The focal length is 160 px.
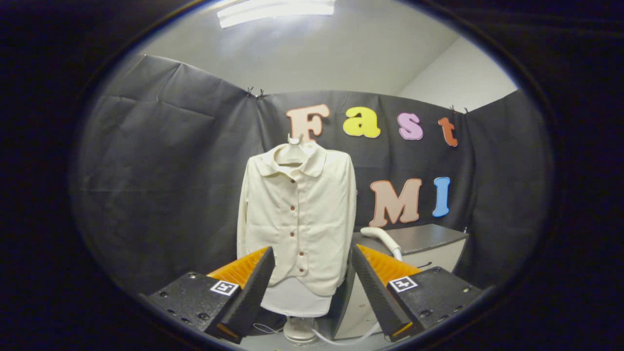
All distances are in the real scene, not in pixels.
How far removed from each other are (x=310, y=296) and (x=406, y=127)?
1180 millimetres

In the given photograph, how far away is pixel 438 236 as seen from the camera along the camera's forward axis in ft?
1.559

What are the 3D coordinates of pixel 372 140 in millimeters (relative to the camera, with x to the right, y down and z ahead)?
(334, -285, 895)

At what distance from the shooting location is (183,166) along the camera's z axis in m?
0.452

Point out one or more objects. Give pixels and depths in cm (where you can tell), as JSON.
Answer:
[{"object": "hanger", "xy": [294, 146]}, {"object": "white hose", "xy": [342, 342]}, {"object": "grey cabinet", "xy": [429, 238], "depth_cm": 48.1}, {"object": "shirt", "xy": [298, 220], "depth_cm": 50.6}]

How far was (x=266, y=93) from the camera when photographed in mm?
1086

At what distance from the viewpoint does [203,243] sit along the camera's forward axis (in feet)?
1.586

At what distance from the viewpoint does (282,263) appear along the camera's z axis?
47.1 centimetres

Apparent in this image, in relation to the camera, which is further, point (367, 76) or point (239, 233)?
point (367, 76)

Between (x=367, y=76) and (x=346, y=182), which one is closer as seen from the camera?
(x=346, y=182)

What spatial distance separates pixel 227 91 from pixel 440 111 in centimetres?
155.2

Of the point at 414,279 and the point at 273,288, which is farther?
the point at 273,288

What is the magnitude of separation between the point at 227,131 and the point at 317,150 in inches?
20.05

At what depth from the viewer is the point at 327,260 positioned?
1.516ft

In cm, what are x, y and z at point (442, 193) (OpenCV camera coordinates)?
(86.4, 9.0, 84.3)

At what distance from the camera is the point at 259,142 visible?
2.980 ft

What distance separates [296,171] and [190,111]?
56.5 cm

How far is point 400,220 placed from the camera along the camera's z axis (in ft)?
2.769
